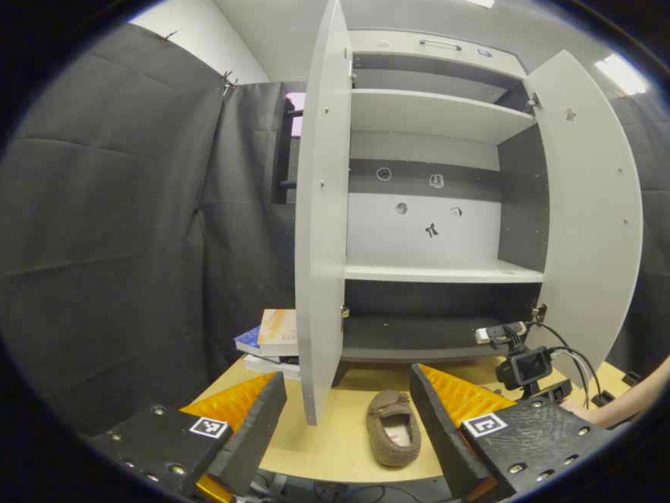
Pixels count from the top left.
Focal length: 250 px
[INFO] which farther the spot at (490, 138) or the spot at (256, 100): spot at (256, 100)
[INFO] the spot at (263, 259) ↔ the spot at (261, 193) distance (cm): 33.9
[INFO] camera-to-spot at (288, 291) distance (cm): 110.3
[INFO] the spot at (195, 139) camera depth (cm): 92.5
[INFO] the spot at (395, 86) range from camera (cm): 54.6
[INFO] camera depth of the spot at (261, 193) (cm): 103.9
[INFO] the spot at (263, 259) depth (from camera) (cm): 108.7
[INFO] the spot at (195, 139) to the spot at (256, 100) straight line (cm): 39.6
